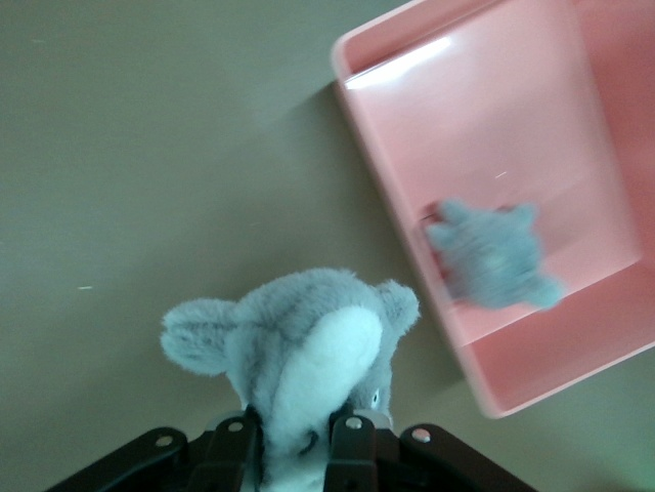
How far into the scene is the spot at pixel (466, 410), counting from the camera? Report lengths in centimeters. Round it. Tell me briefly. Somewhere near 44 cm.
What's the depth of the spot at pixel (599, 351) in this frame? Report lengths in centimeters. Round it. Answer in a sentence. The spot at pixel (599, 351) sits about 35 cm away.
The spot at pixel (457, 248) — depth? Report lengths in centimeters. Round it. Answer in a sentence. I'd say 35 cm.
